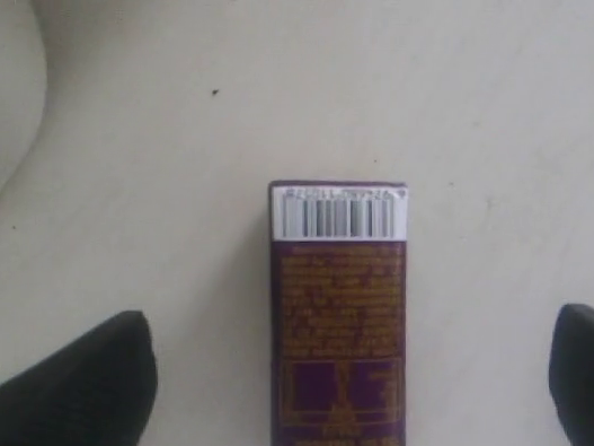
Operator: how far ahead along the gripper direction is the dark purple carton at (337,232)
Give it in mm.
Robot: Looks like 14 millimetres.
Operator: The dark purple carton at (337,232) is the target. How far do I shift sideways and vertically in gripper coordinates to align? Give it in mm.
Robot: You'd move 5 millimetres to the left and 32 millimetres up.
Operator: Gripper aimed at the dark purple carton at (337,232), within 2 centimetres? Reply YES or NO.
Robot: NO
